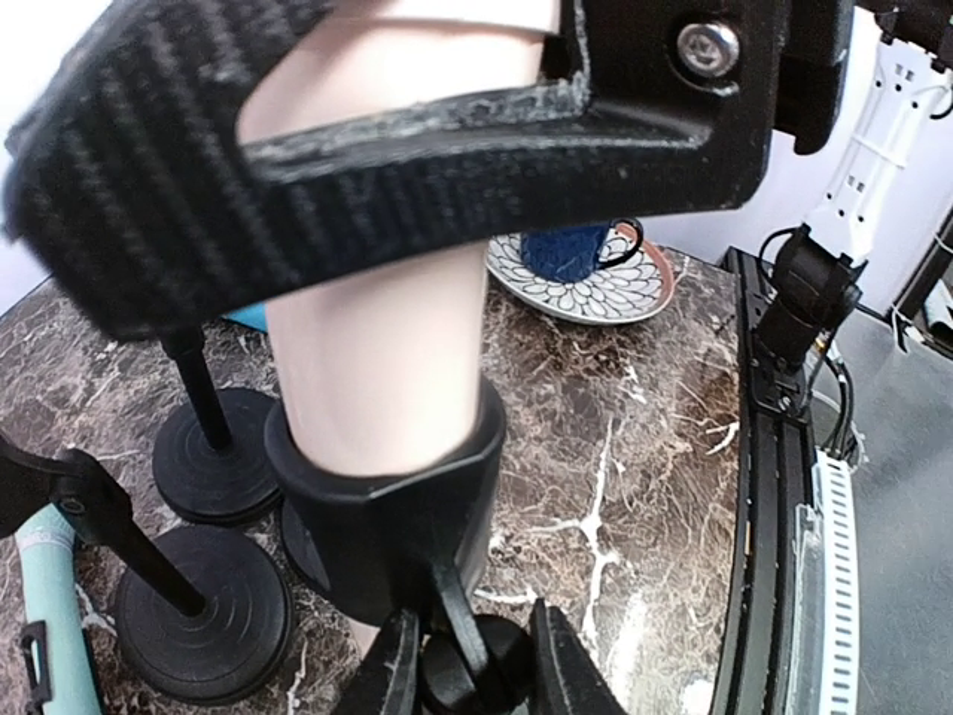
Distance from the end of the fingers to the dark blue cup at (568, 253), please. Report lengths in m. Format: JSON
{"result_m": 0.42}
